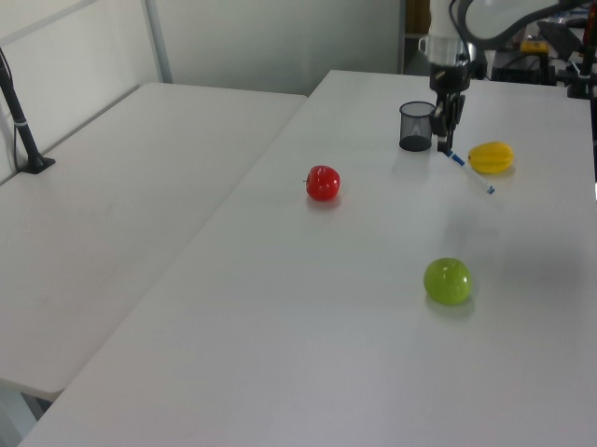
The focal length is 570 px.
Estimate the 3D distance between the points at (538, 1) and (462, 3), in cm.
11.5
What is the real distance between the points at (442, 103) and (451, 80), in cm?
4.7
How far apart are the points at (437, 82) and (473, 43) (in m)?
0.146
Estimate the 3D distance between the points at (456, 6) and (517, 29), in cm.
13.9
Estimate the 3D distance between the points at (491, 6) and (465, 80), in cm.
20.0
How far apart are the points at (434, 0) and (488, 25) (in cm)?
15.4
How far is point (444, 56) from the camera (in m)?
1.021
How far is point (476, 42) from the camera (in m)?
0.909
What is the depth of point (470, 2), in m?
0.882
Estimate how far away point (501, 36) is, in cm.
88.5
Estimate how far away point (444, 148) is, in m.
1.132
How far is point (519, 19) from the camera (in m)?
0.861
